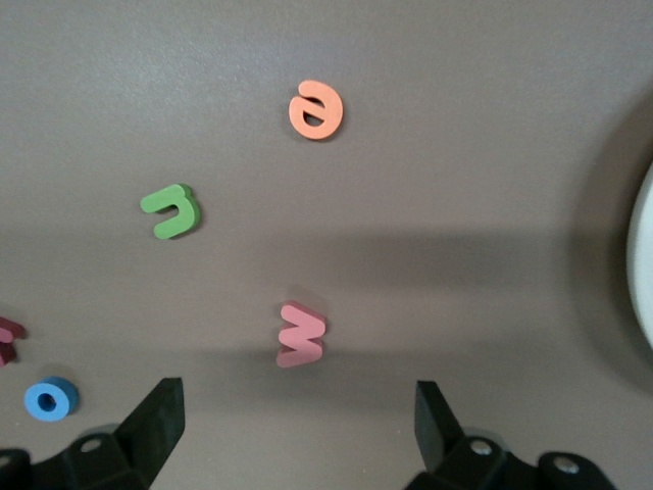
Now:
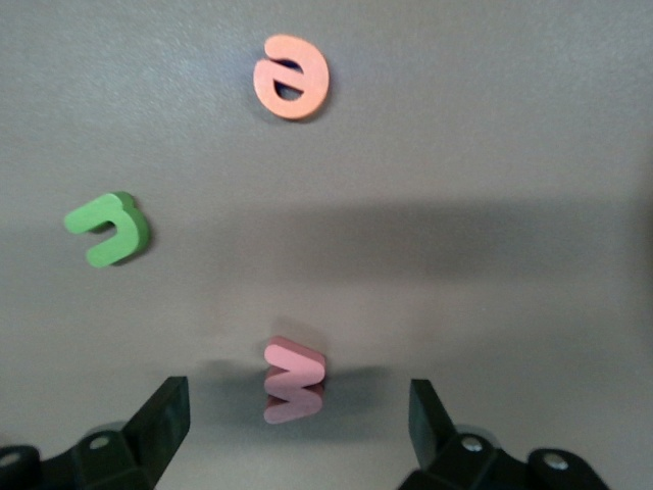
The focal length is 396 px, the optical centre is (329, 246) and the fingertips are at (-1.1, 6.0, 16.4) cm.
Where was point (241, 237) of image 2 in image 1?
[269, 223]
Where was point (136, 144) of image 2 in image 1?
[197, 149]
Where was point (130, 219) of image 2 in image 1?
[189, 205]
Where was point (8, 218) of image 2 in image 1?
[97, 198]
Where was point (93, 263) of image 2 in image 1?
[157, 235]
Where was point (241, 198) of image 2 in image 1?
[271, 194]
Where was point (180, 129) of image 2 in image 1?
[230, 140]
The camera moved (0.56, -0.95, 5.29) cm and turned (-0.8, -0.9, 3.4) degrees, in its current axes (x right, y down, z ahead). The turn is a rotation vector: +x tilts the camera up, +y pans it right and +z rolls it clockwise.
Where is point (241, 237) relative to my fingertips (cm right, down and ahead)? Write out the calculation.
In image 1: (269, 223)
Lens distortion: small
Corrected for the turn = (269, 223) rotated by (0.8, 0.9, -3.4) degrees = (274, 221)
Shift in x = 274 − 241 = 33 px
Pixels from centre = 274 − 329 = -55 px
Depth = (focal length × move right − pixels from centre × move ahead) / shift = (396 × 0.56 − (-55) × 5.29) / 33 = (221.76 − (-290.95)) / 33 = 512.71 / 33 = 15.5 cm
Right of the camera = (x − centre x) × depth / focal length = (241 − 329) × 15.5 / 396 = -3.4 cm
Down from the camera = (y − centre y) × depth / focal length = (237 − 246) × 15.5 / 396 = -0.4 cm
Offset = (right, down, depth) − fingertips = (-3.4, -0.4, 15.5) − (-1.1, 6.0, 16.4) = (-2.3, -6.4, -0.9) cm
Is that point where the fingertips would close? no
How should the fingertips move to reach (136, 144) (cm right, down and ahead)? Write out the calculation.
In image 1: (197, 149)
Lens distortion: small
Corrected for the turn = (197, 149) rotated by (0.8, 0.9, -3.4) degrees = (198, 151)
Shift in x = 198 − 136 = 62 px
Pixels from centre = 198 − 329 = -131 px
Depth = (focal length × move right − pixels from centre × move ahead) / shift = (396 × 0.56 − (-131) × 5.29) / 62 = (221.76 − (-692.99)) / 62 = 914.75 / 62 = 14.8 cm
Right of the camera = (x − centre x) × depth / focal length = (136 − 329) × 14.8 / 396 = -7.2 cm
Down from the camera = (y − centre y) × depth / focal length = (144 − 246) × 14.8 / 396 = -3.8 cm
Offset = (right, down, depth) − fingertips = (-7.2, -3.8, 14.8) − (-1.1, 6.0, 16.4) = (-6.1, -9.8, -1.6) cm
Is that point where the fingertips would close? no
